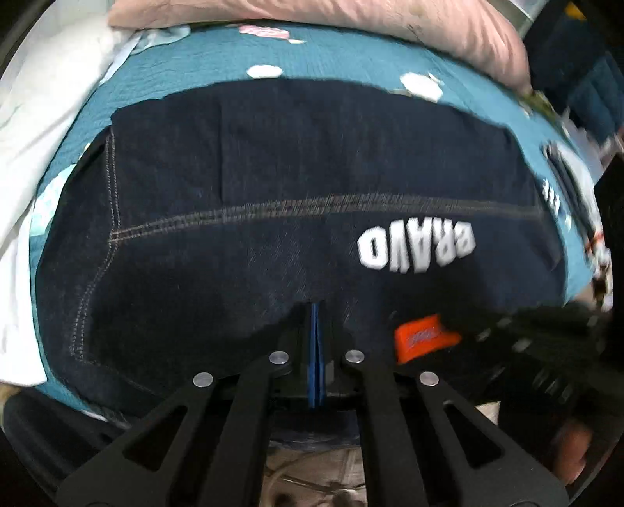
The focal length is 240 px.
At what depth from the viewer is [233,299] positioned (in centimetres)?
12.4

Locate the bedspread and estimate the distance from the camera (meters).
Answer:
(218,62), 0.221 meters

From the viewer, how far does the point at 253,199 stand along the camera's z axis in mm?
137

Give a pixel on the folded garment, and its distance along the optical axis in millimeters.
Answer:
[296, 194], 141 millimeters

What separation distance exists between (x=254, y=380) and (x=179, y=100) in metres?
0.20

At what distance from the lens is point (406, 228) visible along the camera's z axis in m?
0.14

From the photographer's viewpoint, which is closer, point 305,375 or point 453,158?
point 305,375

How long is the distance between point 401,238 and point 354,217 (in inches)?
1.32

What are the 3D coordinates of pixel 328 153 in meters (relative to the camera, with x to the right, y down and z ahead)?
(0.011, -0.065, 0.147)

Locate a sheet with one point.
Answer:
(35, 116)

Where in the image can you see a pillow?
[351, 19]

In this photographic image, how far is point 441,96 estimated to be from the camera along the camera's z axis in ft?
0.86

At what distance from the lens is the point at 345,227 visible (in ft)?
0.46

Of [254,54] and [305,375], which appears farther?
[254,54]

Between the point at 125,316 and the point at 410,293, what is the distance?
17.7cm

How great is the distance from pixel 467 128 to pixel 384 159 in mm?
124

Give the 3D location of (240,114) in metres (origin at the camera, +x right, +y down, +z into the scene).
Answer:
(-0.050, -0.098, 0.143)

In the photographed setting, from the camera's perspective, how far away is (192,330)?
0.11m

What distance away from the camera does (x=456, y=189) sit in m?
0.16

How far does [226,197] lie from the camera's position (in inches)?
5.29
